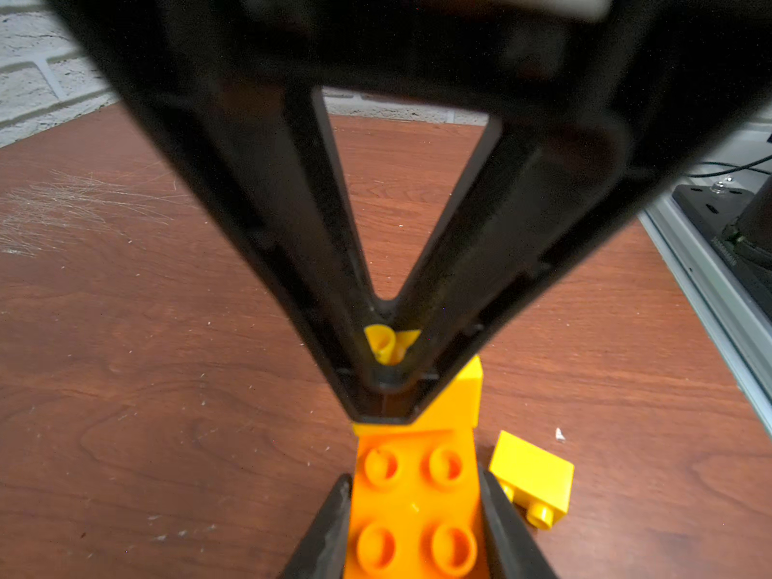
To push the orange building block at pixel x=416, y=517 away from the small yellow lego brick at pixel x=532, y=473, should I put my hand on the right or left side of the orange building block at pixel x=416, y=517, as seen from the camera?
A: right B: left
A
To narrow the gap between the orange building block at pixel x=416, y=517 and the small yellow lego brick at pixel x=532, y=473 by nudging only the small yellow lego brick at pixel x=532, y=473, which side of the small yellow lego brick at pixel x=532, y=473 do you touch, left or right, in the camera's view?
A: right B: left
A
